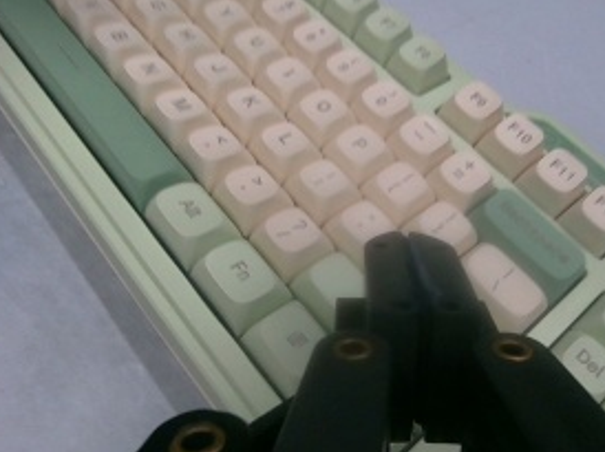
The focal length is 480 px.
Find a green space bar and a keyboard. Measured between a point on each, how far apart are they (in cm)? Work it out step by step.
Green space bar: at (131, 151), depth ~ 13.7 cm
Keyboard: at (261, 128), depth ~ 15.1 cm
Offset in the image plane ~ 3.6 cm
Depth offset = 15.1 - 13.7 = 1.4 cm
Total distance = sqrt(offset in the image plane**2 + depth offset**2) = sqrt(3.6**2 + 1.4**2) = 3.9 cm
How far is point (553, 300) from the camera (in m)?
0.140
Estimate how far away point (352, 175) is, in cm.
15.1
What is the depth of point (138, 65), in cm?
15.2
